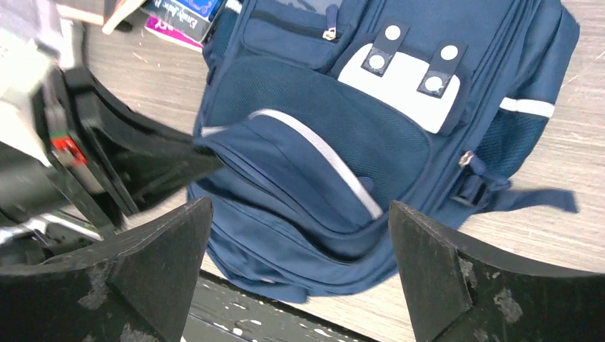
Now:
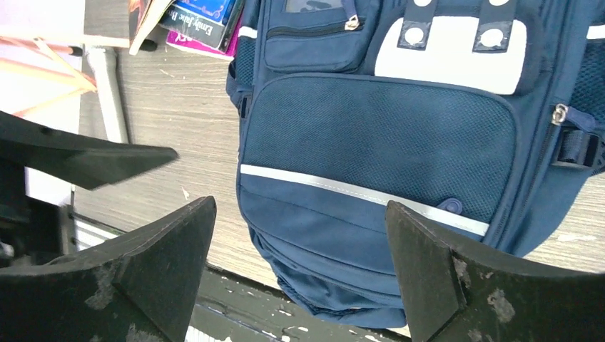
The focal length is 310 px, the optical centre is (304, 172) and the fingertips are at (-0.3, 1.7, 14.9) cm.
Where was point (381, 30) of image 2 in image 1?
[352, 48]
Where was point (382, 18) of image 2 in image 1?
[356, 38]
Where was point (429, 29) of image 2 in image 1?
[390, 60]
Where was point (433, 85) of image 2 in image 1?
[382, 103]
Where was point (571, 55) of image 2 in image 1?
[486, 116]
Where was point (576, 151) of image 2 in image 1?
[469, 191]
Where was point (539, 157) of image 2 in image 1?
[442, 188]
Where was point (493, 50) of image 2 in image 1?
[431, 94]
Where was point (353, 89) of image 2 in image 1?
[317, 85]
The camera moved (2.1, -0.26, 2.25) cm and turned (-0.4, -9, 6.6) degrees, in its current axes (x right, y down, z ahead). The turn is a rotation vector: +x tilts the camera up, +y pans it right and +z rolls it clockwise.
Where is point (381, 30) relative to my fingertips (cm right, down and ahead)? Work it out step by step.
Match in image 1: (352, 48)
Lens distortion: small
With the camera's turn undone = (352, 48) rotated by (0.4, 9, -6.6) degrees = (388, 33)
Shift in x = 388 - 381 = 7 px, too small to triangulate
Depth: about 27.4 cm
Right of the camera: about 6.9 cm
Down from the camera: about -12.7 cm
From the fingertips = (right, down, depth) - fingertips = (6.9, -12.7, 27.4) - (-0.3, 1.7, 14.9) = (7.2, -14.4, 12.5) cm
Is that point where the fingertips would close? no
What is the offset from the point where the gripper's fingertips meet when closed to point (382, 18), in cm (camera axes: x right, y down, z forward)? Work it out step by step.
Match in image 1: (356, 38)
Lens distortion: small
With the camera's turn undone = (356, 38) rotated by (0.4, 9, -6.6) degrees = (391, 22)
Shift in x = 391 - 382 = 9 px, too small to triangulate
Depth: about 27.5 cm
Right of the camera: about 7.0 cm
Down from the camera: about -13.8 cm
From the fingertips = (right, down, depth) - fingertips = (7.0, -13.8, 27.5) - (-0.3, 1.7, 14.9) = (7.3, -15.5, 12.6) cm
Is that point where the fingertips would close? no
